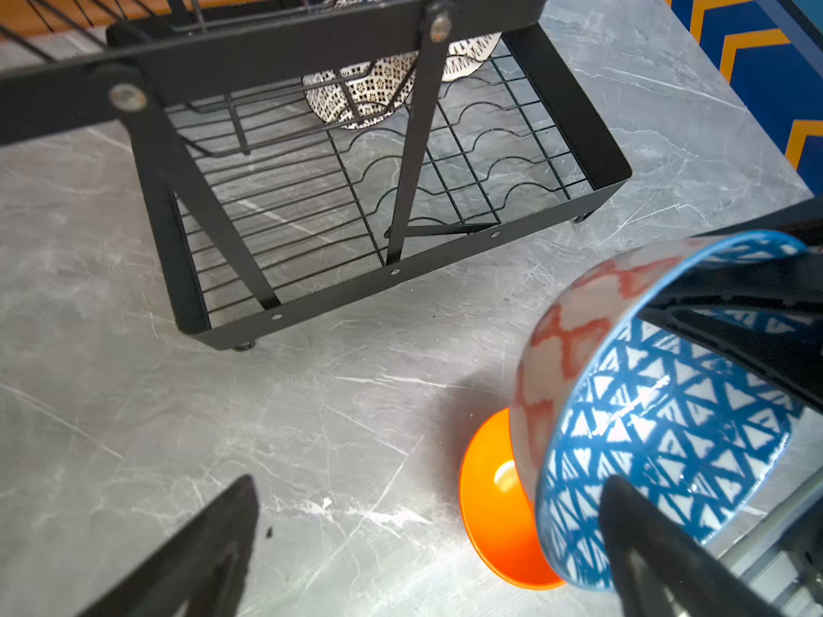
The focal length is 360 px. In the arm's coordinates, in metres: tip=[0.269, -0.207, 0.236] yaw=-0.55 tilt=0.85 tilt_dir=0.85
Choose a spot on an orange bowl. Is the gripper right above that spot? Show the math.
Orange bowl: at (498, 514)
Going straight down, the gripper lands at: (383, 455)
Offset right in the image ≈ 0.091 m
Offset up in the image ≈ -0.041 m
Image right, in the arm's axes = (cos(yaw), sin(yaw)) = (cos(-0.55), sin(-0.55)) = (0.853, -0.523)
Image up, in the arm's axes = (-sin(yaw), cos(yaw)) = (0.523, 0.853)
Move = offset right × image right + offset up × image up = 0.091 × (0.853, -0.523) + (-0.041) × (0.523, 0.853) = (0.056, -0.083) m
Goal = tip + move = (0.269, -0.207) + (0.056, -0.083) = (0.325, -0.290) m
Length of the move = √(0.056² + (-0.083)²) = 0.100 m
Lined up (within 0.02 m)? 0.100 ≥ 0.02, so no
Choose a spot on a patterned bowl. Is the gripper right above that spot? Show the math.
Patterned bowl: at (632, 404)
Going straight down, the gripper lands at: (383, 455)
Offset right in the image ≈ 0.092 m
Offset up in the image ≈ 0.025 m
Image right, in the arm's axes = (cos(yaw), sin(yaw)) = (cos(-0.55), sin(-0.55)) = (0.853, -0.523)
Image up, in the arm's axes = (-sin(yaw), cos(yaw)) = (0.523, 0.853)
Move = offset right × image right + offset up × image up = 0.092 × (0.853, -0.523) + 0.025 × (0.523, 0.853) = (0.092, -0.027) m
Goal = tip + move = (0.269, -0.207) + (0.092, -0.027) = (0.361, -0.234) m
Length of the move = √(0.092² + (-0.027)²) = 0.096 m
Lined up (within 0.02 m)? 0.096 ≥ 0.02, so no
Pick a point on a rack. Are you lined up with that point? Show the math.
Rack: at (300, 212)
Going straight down, the gripper lands at: (383, 455)
Offset right in the image ≈ -0.090 m
Offset up in the image ≈ 0.208 m
Image right, in the arm's axes = (cos(yaw), sin(yaw)) = (cos(-0.55), sin(-0.55)) = (0.853, -0.523)
Image up, in the arm's axes = (-sin(yaw), cos(yaw)) = (0.523, 0.853)
Move = offset right × image right + offset up × image up = -0.090 × (0.853, -0.523) + 0.208 × (0.523, 0.853) = (0.032, 0.224) m
Goal = tip + move = (0.269, -0.207) + (0.032, 0.224) = (0.301, 0.017) m
Length of the move = √(0.032² + 0.224²) = 0.226 m
Lined up (within 0.02 m)? 0.226 ≥ 0.02, so no
